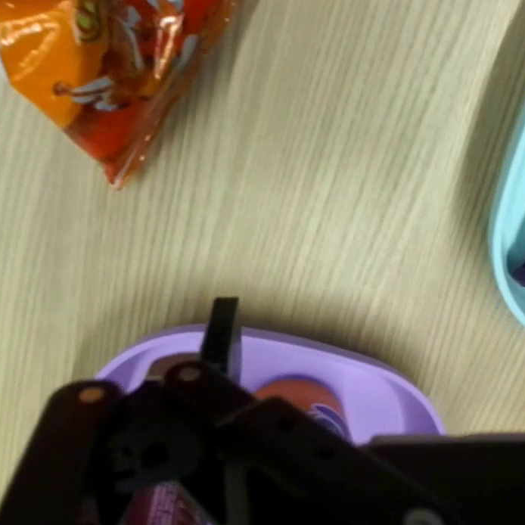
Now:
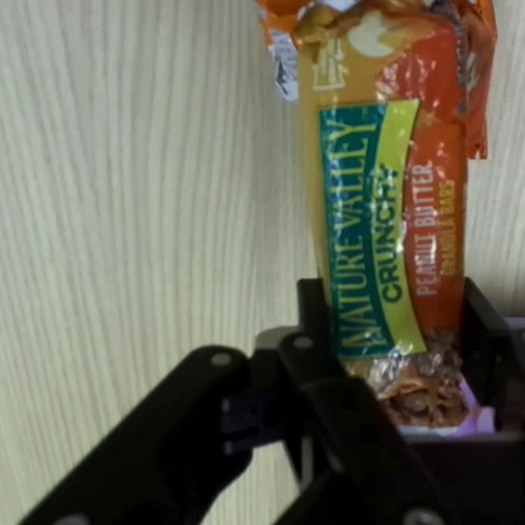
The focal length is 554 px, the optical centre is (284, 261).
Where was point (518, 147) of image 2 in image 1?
[311, 180]
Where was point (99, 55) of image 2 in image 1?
out of view
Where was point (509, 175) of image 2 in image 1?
[300, 203]
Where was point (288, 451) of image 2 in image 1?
on the gripper
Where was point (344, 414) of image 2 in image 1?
on the gripper
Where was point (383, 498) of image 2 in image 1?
on the gripper
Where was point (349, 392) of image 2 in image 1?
on the gripper
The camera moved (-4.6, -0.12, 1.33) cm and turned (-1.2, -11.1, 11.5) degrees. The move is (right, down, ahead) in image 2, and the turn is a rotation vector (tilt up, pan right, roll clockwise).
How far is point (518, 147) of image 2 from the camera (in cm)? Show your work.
In image 1: (311, 180)
Lens distortion: small
With the camera's turn undone = (311, 180) rotated by (1.2, 11.1, -11.5) degrees = (402, 151)
Parallax in x = 402 - 518 = -116 px
Pixels from centre = 402 - 284 = 118 px
Depth = (focal length * move right - pixels from centre * move ahead) / parallax = (554 * (-4.6) - 118 * 1.33) / (-116) = (-2548.4 - 156.94) / (-116) = -2705.34 / (-116) = 23.3 cm
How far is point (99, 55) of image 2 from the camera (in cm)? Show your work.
In image 1: out of view, so can't triangulate
Estimated depth: about 22.6 cm
